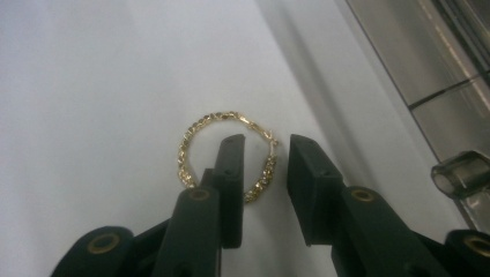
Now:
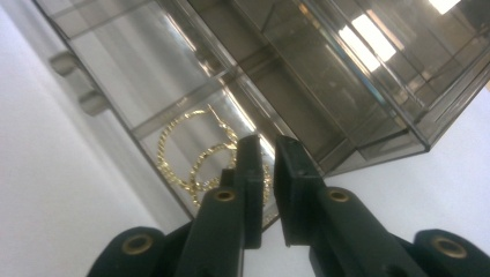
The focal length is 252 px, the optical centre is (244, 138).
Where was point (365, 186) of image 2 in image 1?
out of view
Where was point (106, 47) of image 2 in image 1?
[390, 97]
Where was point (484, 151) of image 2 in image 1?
out of view
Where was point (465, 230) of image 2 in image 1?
out of view
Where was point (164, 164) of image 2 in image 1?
moved
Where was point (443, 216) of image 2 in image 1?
out of view
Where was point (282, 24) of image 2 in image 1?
out of view
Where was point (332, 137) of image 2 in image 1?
out of view
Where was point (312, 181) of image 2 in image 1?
on the gripper
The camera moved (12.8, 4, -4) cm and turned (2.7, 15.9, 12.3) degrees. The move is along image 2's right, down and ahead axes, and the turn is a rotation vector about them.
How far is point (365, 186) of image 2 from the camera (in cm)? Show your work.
Same point in image 1: out of view, so can't triangulate
Depth by eye ≈ 19.6 cm
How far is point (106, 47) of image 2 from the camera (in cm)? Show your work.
Same point in image 1: (390, 97)
Lens distortion: small
Without the rotation = (390, 97) rotated by (-2.7, -15.9, -12.3) degrees = (298, 93)
Shift in x = 298 - 106 = 192 px
Pixels from centre = 298 - 244 = 54 px
Depth = (focal length · move right - pixels from centre · move ahead) / shift = (252 · 12.8 - 54 · (-4)) / 192 = (3225.6 - (-216)) / 192 = 3441.6 / 192 = 17.9 cm
